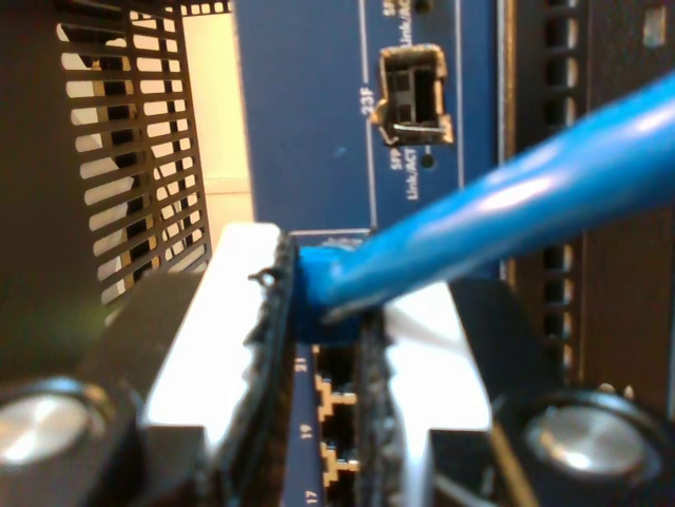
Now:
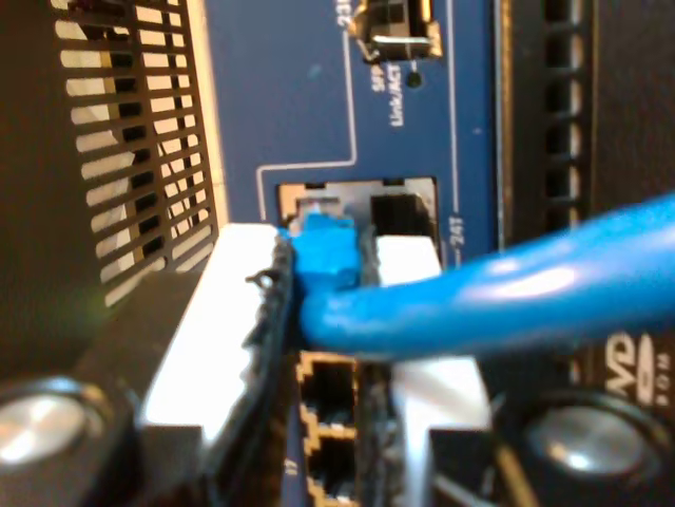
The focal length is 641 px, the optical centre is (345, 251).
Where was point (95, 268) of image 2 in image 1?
[97, 290]
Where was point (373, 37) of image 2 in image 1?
[393, 125]
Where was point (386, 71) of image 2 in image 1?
[403, 153]
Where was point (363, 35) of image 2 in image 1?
[384, 123]
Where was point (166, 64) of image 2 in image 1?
[163, 90]
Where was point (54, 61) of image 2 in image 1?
[61, 92]
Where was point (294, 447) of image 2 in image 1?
[314, 479]
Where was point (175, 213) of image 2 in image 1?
[171, 234]
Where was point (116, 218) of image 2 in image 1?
[115, 242]
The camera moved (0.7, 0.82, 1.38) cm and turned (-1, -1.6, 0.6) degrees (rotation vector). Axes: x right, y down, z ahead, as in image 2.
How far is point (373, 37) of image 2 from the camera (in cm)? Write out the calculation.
In image 1: (393, 125)
Lens distortion: small
Corrected for the turn = (393, 125) rotated by (1, 1.6, -0.6) degrees = (410, 112)
Shift in y = 112 − 37 = 75 px
Pixels from centre = 112 − 251 = -139 px
Depth = (focal length × move down − pixels from centre × move ahead) ÷ shift = (641 × 0.82 − (-139) × 1.38) ÷ 75 = (525.62 − (-191.82)) ÷ 75 = 717.44 ÷ 75 = 9.6 cm
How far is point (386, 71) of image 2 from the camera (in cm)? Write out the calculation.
In image 1: (403, 153)
Lens distortion: small
Corrected for the turn = (403, 153) rotated by (1, 1.6, -0.6) degrees = (420, 141)
Shift in y = 141 − 71 = 70 px
Pixels from centre = 141 − 251 = -110 px
Depth = (focal length × move down − pixels from centre × move ahead) ÷ shift = (641 × 0.82 − (-110) × 1.38) ÷ 70 = (525.62 − (-151.8)) ÷ 70 = 677.42 ÷ 70 = 9.7 cm
